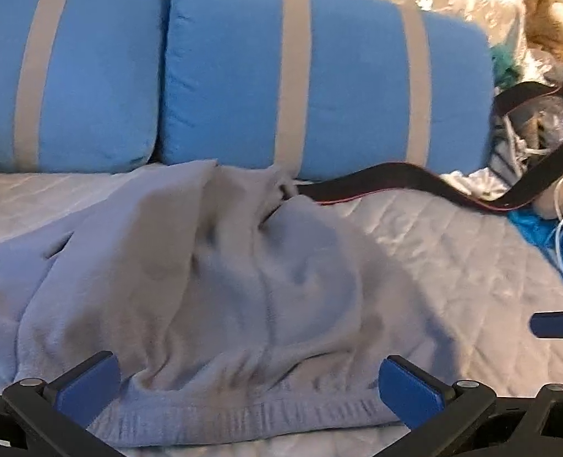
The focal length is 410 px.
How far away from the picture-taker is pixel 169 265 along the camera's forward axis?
295mm

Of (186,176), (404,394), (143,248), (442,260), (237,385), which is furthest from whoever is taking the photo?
(442,260)

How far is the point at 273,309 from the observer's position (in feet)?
1.033

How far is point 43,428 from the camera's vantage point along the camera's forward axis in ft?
0.212

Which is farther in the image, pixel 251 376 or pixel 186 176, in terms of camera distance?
pixel 186 176

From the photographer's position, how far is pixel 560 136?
0.597 meters

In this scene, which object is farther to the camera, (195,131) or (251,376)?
(195,131)

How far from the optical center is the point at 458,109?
2.088 feet

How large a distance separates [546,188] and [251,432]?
633 mm

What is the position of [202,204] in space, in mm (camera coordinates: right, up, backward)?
(-67, 21, -349)

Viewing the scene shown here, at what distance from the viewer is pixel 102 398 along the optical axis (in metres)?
0.109

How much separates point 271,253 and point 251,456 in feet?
0.616

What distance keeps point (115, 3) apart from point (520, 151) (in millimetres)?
693

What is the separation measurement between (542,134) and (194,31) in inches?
23.91

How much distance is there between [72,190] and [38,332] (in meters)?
0.331

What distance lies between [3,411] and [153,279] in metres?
0.207

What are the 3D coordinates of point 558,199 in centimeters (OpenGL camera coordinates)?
(46.7, 5.9, -57.7)

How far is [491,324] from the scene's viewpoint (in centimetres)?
38.6

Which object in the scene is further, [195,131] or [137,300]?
[195,131]

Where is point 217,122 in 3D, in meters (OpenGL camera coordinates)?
(-0.087, 0.149, -0.557)

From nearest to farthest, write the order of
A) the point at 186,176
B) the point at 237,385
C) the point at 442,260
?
the point at 237,385, the point at 186,176, the point at 442,260

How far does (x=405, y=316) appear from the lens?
35.2cm

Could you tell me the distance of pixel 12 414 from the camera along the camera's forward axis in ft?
0.229
